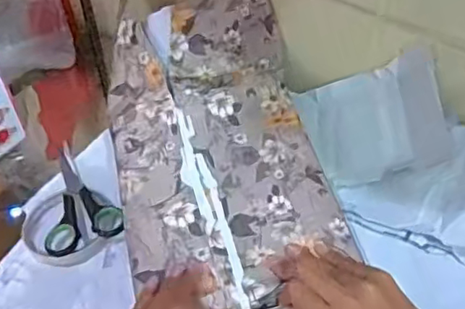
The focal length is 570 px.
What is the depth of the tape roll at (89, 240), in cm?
56.0
